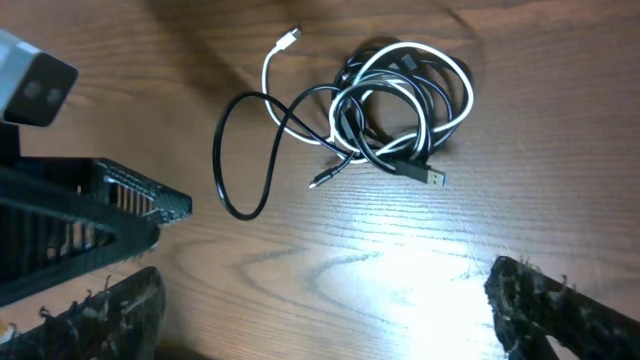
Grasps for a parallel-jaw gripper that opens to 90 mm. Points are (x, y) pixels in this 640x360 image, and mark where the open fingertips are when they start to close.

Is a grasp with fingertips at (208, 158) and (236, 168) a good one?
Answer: Yes

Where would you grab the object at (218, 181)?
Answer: [[209, 182], [240, 161]]

